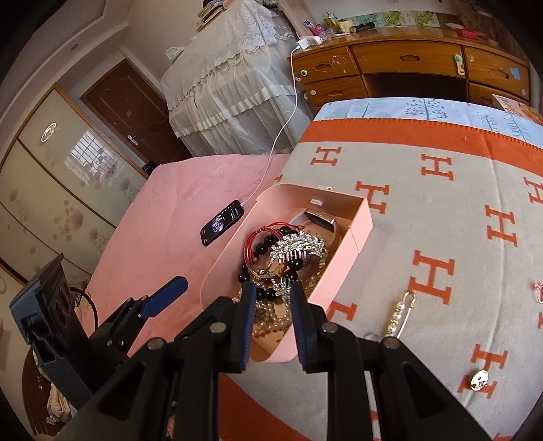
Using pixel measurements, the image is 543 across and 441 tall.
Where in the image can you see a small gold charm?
(479,380)

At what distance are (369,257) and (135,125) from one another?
3232 mm

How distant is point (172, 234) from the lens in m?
0.736

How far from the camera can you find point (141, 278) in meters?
0.712

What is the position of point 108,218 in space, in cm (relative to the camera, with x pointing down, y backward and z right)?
(-17.3, -185.1, -190.2)

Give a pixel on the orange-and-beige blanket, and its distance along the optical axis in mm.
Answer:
[441,217], 166 mm

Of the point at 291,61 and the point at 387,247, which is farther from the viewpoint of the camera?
the point at 291,61

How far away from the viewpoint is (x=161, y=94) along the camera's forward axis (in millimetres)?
2257

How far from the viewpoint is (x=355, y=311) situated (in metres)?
0.174

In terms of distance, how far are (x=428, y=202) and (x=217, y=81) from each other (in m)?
1.394

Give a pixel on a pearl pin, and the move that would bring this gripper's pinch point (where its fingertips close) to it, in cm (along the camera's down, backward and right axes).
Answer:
[400, 315], offset (3.6, -1.9, 11.2)

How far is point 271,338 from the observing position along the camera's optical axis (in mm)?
198

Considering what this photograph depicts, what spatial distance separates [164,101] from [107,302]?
2.889 m

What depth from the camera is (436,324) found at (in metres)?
0.124

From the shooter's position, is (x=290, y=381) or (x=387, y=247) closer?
(x=290, y=381)

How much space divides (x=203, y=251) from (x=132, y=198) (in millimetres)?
2108

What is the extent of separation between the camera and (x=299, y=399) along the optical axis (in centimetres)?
15.0

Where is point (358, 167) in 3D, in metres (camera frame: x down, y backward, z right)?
(-0.092, -0.261, 0.120)

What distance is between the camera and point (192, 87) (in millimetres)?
1248
